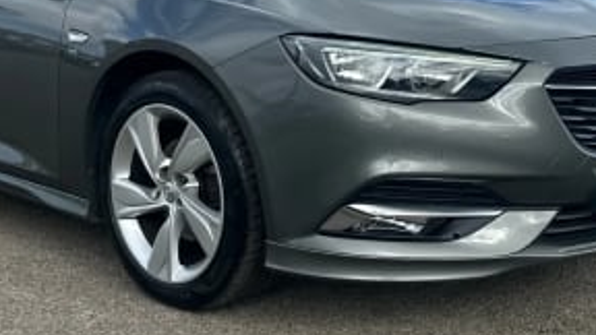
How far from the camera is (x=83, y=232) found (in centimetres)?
415

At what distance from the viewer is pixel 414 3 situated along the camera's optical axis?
9.74 ft

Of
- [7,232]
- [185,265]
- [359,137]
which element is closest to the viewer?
[359,137]

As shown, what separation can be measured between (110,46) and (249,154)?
2.17ft

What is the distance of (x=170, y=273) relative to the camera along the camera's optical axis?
127 inches

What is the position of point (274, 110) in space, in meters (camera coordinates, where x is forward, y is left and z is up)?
(2.84, 0.07, 0.16)

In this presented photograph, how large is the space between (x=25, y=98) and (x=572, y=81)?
1.85 metres

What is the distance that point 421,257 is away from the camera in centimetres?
282

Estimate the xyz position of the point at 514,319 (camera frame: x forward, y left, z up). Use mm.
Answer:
(3235, -655, -459)

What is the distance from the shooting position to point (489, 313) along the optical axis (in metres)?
3.29

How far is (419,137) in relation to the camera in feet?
9.06

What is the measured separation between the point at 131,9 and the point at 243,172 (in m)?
0.70

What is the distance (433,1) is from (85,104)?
3.87 feet

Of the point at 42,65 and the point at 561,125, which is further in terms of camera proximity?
the point at 42,65

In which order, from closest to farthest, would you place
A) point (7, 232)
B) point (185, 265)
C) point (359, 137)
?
point (359, 137), point (185, 265), point (7, 232)

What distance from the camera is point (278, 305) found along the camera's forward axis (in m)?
3.31

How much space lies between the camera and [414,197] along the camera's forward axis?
2814 mm

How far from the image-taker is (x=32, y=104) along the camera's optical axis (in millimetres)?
3598

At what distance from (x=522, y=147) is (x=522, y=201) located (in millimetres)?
151

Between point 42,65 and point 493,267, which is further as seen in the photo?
point 42,65

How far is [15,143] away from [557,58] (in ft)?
6.33

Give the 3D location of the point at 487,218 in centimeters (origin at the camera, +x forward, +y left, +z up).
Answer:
(284, -51, -13)
